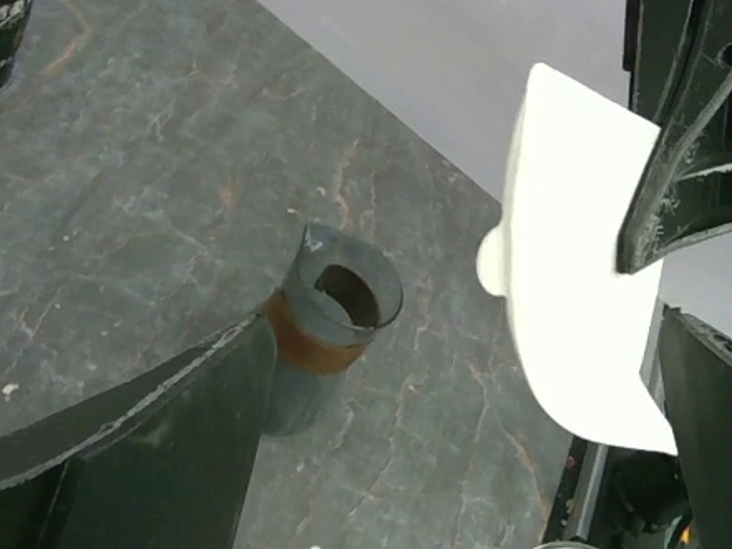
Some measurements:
> How much further away from here is the spot at x=382, y=324 than the spot at x=590, y=387?
A) 4.1 inches B) 18.2 inches C) 1.9 inches D) 8.6 inches
D) 8.6 inches
> How much further away from here is the spot at x=434, y=415 than the spot at x=686, y=344?
A) 12.8 inches B) 18.1 inches C) 25.5 inches D) 36.0 inches
B) 18.1 inches
> How much further away from here is the spot at x=394, y=468 than the spot at x=520, y=229?
A) 24.4 inches B) 14.3 inches
B) 14.3 inches
> Estimate the distance from the camera to the spot at x=566, y=488.
A) 23.8 inches B) 14.5 inches
A) 23.8 inches
> Please estimate how far the spot at x=686, y=344 lies from the spot at x=566, y=488.
A) 20.7 inches B) 31.4 inches C) 13.7 inches D) 9.0 inches
A) 20.7 inches
> The spot at x=382, y=324 from the spot at x=520, y=229, distance?
A) 5.1 inches B) 10.2 inches
B) 10.2 inches
> Straight-line distance, the spot at x=434, y=415 to the spot at x=394, y=468?
A) 2.5 inches B) 1.5 inches C) 4.1 inches D) 0.9 inches
A) 2.5 inches
